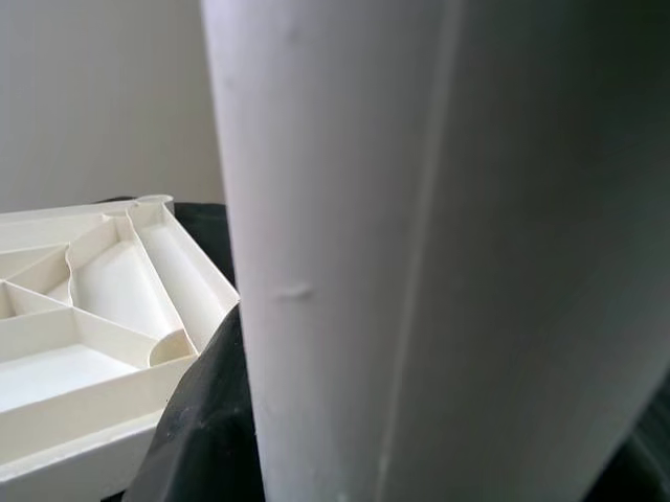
Tell me if the point at (464,63) is beyond 0.02m from the camera. Answer yes or no. Answer: yes
For this image, determine the depth of the point at (635,307). Answer in a sentence. Answer: The point at (635,307) sits about 0.050m away.
what is distance of the point at (464,402) to the camera
Answer in a sentence. Answer: It's roughly 0.053m from the lens.
From the camera, how far is the point at (405,41)? Tell me briefly. Answer: About 0.039m from the camera.
The point at (464,63) is how far from the point at (365,196)? Tell me briefly. Answer: Just about 0.016m.
Compute the norm of the vector from the point at (472,395) to the point at (657,205). Tell me briefly. Answer: About 0.030m, straight-line.
does the camera sit more than 0.1m from the point at (365,196)
Answer yes or no. Answer: no
